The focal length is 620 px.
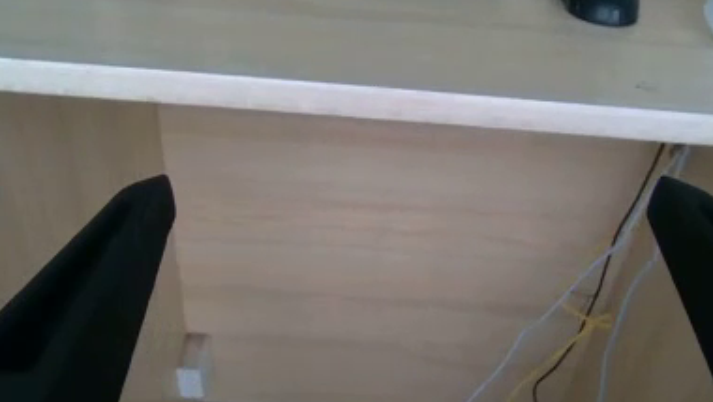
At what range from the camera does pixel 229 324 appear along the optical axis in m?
1.104

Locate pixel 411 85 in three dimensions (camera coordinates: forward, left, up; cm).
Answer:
(32.3, -2.9, 6.0)

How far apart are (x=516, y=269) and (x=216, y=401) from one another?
664 millimetres

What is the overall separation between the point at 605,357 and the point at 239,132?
28.13 inches

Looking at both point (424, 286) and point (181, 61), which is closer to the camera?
point (181, 61)

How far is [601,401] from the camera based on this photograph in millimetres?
1047

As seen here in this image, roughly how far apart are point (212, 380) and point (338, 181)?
0.529 m

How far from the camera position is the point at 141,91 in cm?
31.4

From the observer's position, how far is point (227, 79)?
0.313 meters

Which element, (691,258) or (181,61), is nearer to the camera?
(691,258)

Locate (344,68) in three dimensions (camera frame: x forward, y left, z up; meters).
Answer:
(0.333, 0.007, 0.071)

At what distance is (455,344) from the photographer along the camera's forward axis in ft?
3.683

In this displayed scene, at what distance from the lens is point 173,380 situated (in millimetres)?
1046

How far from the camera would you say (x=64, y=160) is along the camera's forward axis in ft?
1.908

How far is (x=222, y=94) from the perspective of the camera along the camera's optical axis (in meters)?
0.316

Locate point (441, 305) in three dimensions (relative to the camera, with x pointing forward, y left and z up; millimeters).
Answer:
(1064, -148, -184)

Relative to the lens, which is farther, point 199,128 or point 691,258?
point 199,128

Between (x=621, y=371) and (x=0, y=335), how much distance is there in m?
1.055

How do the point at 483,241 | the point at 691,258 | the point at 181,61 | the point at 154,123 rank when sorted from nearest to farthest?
1. the point at 691,258
2. the point at 181,61
3. the point at 154,123
4. the point at 483,241

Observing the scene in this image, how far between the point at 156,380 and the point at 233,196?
0.312 metres

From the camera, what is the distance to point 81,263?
9.9 centimetres

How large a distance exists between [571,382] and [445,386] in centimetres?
24.0

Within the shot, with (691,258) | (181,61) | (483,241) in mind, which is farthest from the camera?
(483,241)
